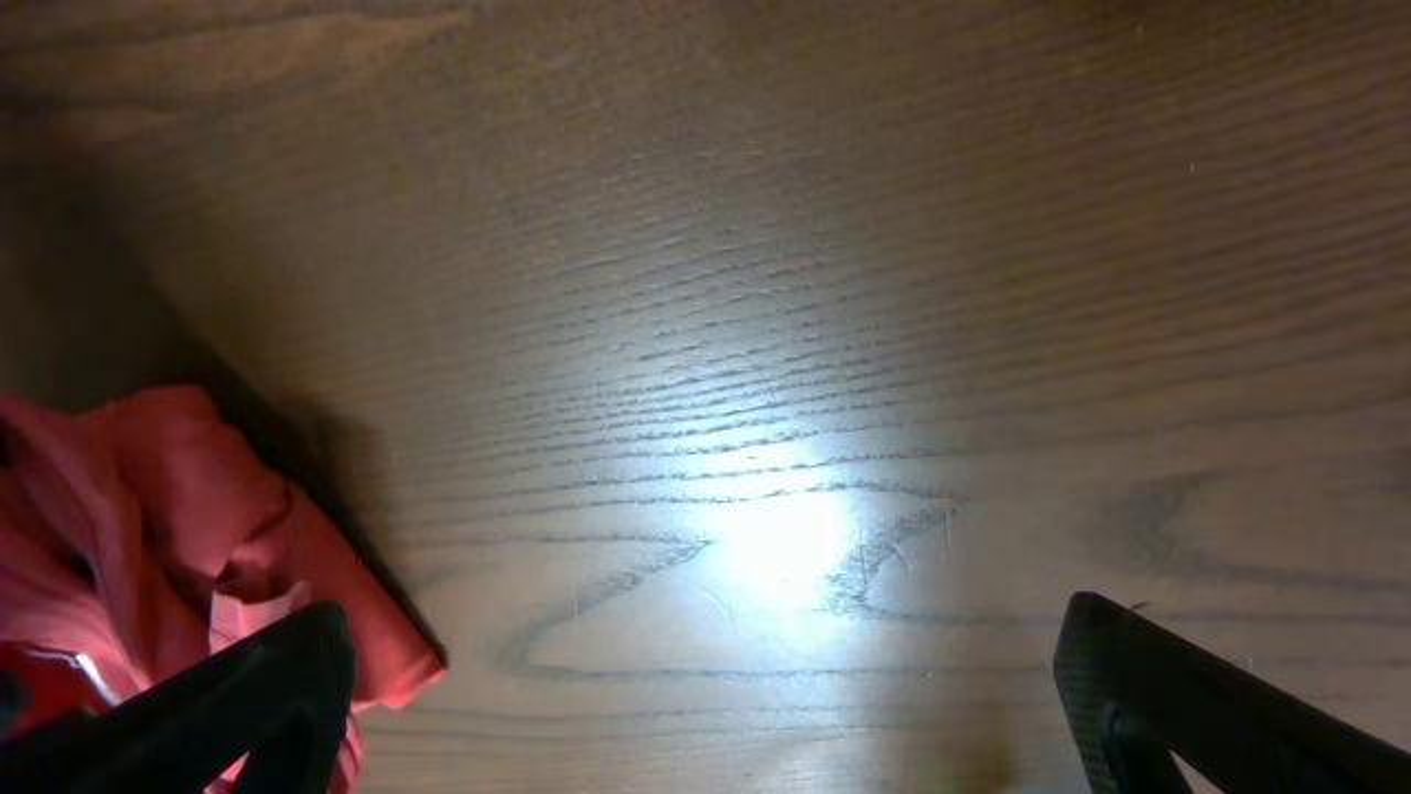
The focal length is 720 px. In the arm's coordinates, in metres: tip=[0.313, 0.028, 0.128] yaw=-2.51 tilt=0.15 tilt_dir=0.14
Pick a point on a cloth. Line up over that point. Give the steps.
Cloth: at (168, 548)
Spot straight below the gripper: (761, 349)
Gap right in the picture ≈ -0.192 m
Gap up in the picture ≈ -0.065 m
Picture right, in the arm's axes = (cos(yaw), sin(yaw)) = (cos(-2.51), sin(-2.51)) = (-0.807, -0.590)
Picture up, in the arm's axes = (-sin(yaw), cos(yaw)) = (0.590, -0.807)
Move = gap right * picture right + gap up * picture up = -0.192 * (-0.807, -0.590) + (-0.065) * (0.590, -0.807) = (0.117, 0.166) m
Goal = tip + move = (0.313, 0.028) + (0.117, 0.166) = (0.430, 0.194) m
Length of the move = sqrt(0.117^2 + 0.166^2) = 0.203 m
Lined up before the move (within 0.02 m)? 0.203 >= 0.02, so no
